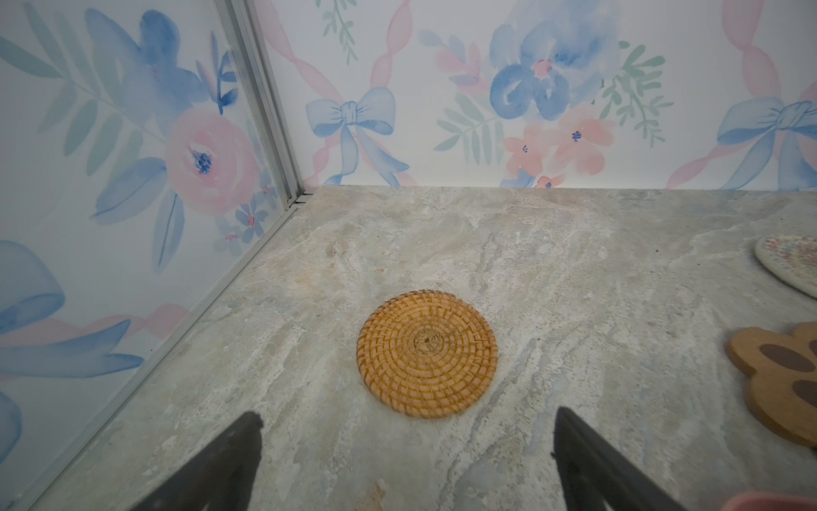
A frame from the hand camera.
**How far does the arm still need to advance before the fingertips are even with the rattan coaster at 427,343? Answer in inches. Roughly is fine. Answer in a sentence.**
The fingertips would come level with the rattan coaster at 427,343 after a forward move of 4 inches.

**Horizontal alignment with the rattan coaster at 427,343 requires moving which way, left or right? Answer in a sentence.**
With the gripper as reference, the rattan coaster at 427,343 sits to the right.

